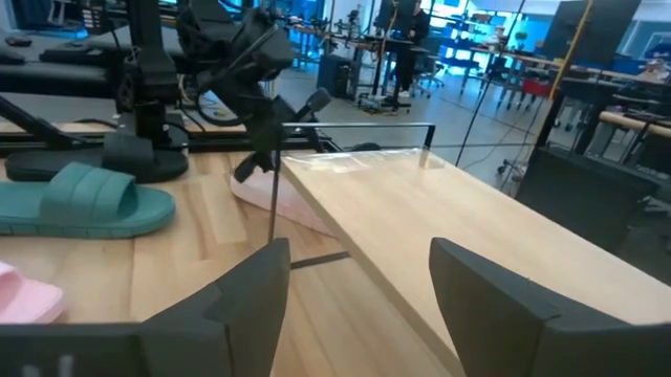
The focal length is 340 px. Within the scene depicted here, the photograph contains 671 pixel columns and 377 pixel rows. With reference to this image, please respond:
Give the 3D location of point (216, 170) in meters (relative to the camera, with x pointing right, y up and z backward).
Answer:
(-0.214, 0.036, -0.622)

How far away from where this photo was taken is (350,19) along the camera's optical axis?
4355 mm

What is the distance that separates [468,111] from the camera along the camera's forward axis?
466.3 centimetres

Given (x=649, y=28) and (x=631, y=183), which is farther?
(x=649, y=28)

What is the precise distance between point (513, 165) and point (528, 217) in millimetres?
3065

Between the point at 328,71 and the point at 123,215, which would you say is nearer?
the point at 123,215

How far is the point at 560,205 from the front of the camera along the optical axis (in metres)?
2.05

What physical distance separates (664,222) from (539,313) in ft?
9.13

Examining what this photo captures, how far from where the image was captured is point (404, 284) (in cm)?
20.4

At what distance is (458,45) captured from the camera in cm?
414.7

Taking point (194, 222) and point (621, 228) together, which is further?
point (621, 228)

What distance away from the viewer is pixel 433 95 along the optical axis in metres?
4.89

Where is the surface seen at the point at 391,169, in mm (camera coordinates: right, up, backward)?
(62, 22, -362)

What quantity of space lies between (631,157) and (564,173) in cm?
47.2

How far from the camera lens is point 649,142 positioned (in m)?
1.97

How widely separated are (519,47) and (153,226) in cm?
398.4

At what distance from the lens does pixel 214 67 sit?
0.45m
